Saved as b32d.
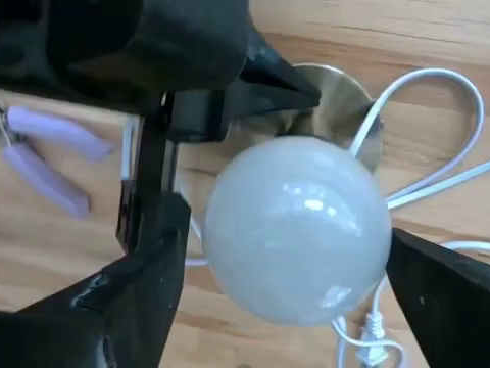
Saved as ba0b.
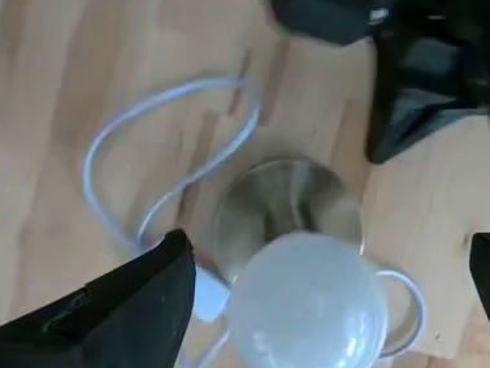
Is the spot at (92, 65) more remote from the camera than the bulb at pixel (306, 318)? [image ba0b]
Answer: yes
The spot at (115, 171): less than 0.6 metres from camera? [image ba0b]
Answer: yes
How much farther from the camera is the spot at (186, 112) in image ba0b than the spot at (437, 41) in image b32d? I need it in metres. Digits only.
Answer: 0.088
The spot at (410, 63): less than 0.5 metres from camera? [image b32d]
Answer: yes
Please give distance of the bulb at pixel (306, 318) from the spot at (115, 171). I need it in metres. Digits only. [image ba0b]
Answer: 0.192
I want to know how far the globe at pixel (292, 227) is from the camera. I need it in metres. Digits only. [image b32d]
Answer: 0.091
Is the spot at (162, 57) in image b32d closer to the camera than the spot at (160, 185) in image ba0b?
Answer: yes
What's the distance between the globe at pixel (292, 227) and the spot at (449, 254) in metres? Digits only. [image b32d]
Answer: 0.040
